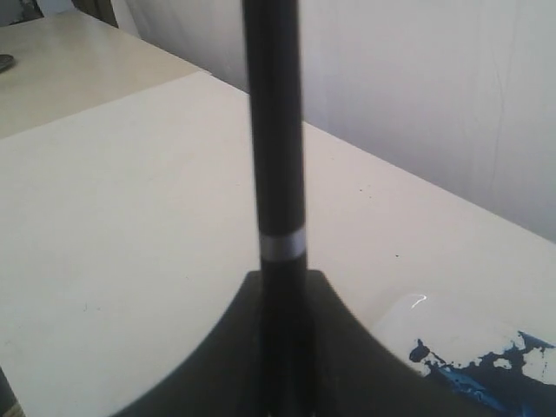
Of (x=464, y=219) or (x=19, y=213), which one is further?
(x=19, y=213)

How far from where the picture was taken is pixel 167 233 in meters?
0.566

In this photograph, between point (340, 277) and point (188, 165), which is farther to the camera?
point (188, 165)

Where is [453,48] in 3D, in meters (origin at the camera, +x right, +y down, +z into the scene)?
(0.224, -0.180, 0.549)

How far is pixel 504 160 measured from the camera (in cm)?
55.3

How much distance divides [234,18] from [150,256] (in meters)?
0.676

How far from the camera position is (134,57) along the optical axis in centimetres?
124.3

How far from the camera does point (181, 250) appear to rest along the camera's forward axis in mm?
534

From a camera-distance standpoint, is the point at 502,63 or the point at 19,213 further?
the point at 19,213

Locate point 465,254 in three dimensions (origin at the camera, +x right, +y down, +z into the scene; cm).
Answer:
(20.9, 7.2, 47.9)

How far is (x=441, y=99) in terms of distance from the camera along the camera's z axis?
0.595 m

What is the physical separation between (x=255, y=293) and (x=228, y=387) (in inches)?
1.38

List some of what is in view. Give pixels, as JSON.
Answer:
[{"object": "silver band", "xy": [282, 246]}]

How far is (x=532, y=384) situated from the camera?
0.348 meters

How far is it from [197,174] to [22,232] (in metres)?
0.256

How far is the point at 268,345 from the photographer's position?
0.092 metres

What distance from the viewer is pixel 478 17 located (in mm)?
505

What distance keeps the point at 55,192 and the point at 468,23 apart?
2.089 feet
